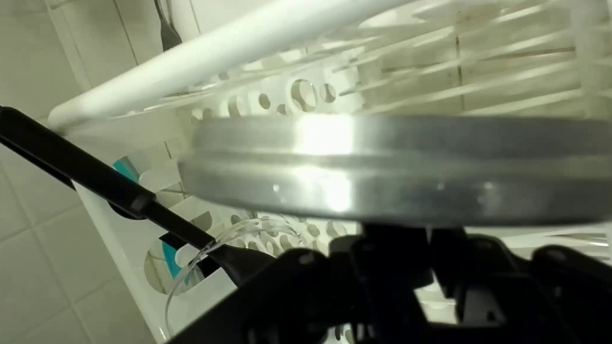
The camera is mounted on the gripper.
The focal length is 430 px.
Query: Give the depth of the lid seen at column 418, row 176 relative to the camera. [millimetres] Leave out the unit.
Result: 92
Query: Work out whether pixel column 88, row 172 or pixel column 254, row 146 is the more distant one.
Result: pixel column 88, row 172
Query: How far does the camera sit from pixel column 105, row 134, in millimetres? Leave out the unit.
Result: 370
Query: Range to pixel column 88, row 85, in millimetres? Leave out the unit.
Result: 533
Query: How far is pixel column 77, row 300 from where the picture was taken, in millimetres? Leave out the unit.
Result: 559
